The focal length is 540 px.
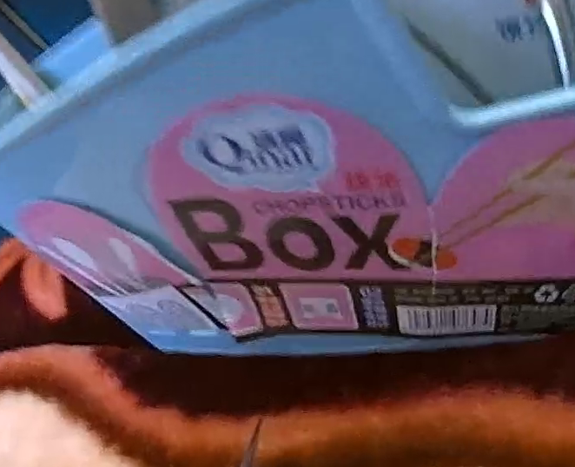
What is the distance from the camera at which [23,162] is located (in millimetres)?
122

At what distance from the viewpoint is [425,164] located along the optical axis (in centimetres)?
9.9

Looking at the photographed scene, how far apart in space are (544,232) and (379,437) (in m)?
0.068

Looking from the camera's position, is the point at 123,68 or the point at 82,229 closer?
the point at 123,68

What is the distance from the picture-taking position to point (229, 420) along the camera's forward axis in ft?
0.519

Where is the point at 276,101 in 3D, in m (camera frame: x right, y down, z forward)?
(-0.001, -0.024, 0.095)

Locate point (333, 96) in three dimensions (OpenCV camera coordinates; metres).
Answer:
(0.008, -0.024, 0.092)

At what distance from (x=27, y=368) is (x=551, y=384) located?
0.769 feet

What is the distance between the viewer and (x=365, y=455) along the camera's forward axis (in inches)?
5.07

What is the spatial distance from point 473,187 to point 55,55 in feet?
0.487

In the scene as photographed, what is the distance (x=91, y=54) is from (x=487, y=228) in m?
0.137

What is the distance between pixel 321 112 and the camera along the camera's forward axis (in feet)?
0.312

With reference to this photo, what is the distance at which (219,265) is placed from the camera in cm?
13.7

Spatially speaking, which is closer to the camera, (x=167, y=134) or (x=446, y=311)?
(x=167, y=134)

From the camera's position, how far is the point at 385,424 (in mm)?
133

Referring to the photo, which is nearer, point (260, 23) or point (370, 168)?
point (260, 23)

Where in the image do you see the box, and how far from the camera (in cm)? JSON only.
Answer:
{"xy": [300, 166], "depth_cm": 10.6}

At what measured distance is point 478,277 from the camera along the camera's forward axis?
0.120 meters
